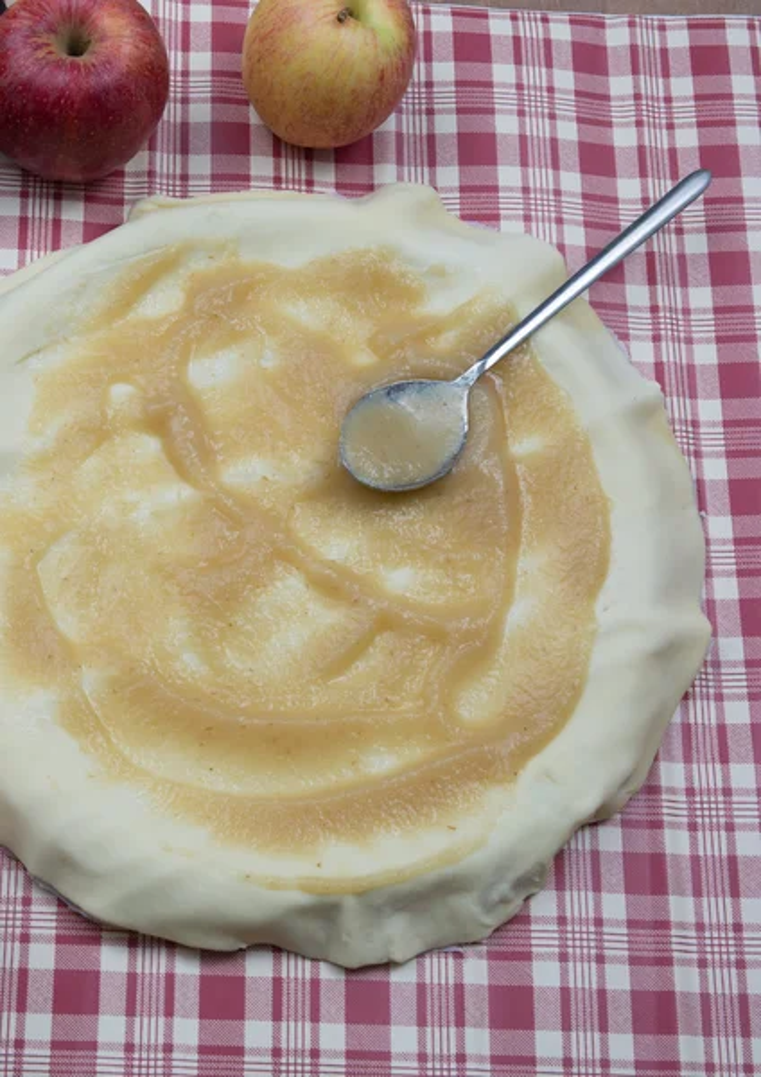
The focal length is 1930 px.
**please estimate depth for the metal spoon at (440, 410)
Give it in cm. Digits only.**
79.0

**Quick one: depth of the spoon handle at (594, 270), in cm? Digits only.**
81.3

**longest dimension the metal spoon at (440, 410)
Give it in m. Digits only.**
0.190

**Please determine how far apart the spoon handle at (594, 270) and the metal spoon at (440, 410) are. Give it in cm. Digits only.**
9.2

